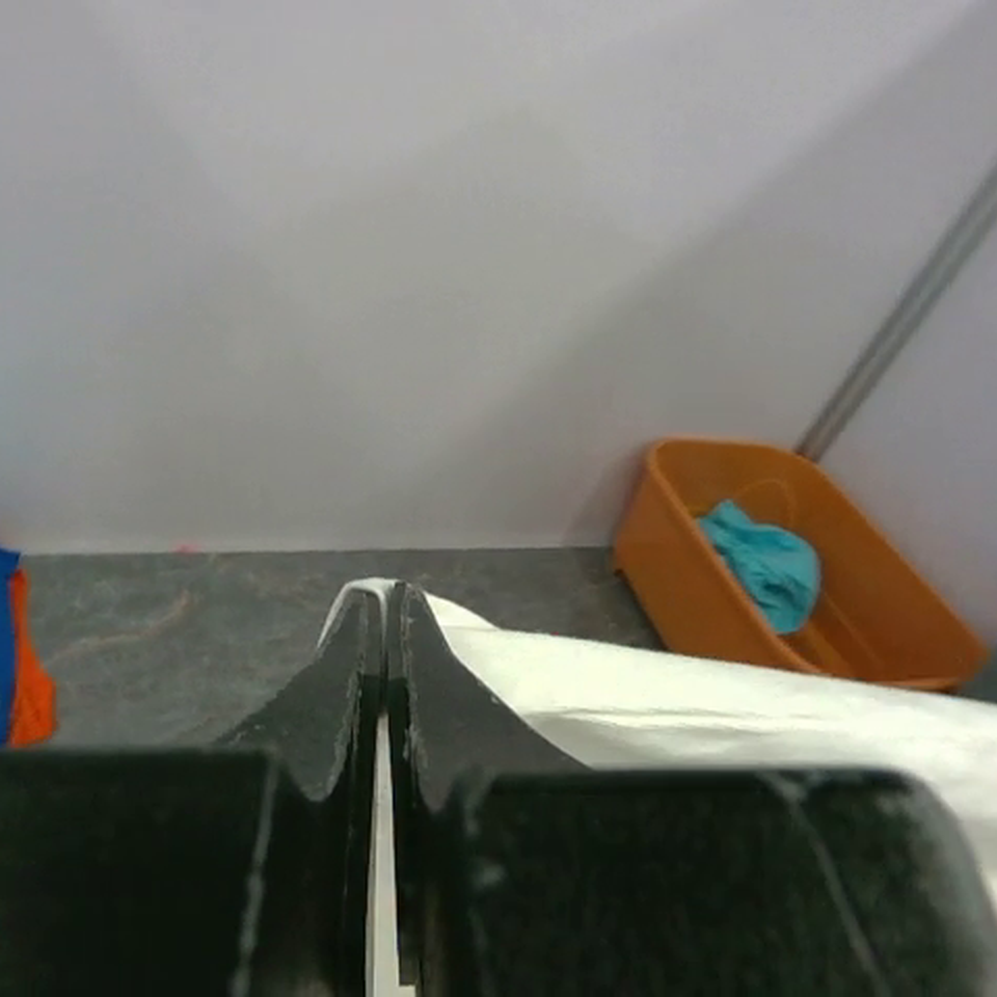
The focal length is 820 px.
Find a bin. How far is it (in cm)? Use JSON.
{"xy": [879, 628], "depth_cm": 95.4}
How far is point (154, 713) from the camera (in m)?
0.734
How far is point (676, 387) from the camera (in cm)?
94.7
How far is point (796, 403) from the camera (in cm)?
102.8
